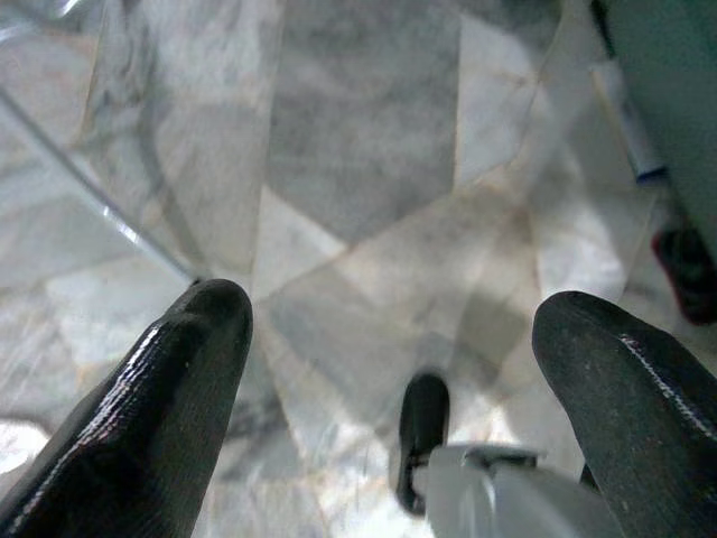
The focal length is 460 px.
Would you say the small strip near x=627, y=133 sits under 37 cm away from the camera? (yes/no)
No
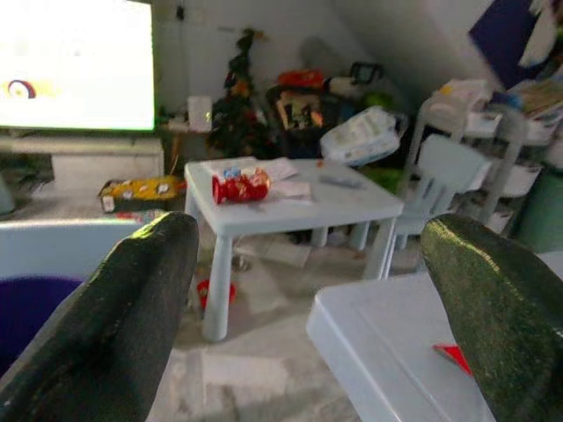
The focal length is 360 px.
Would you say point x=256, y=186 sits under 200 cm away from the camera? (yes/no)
Yes
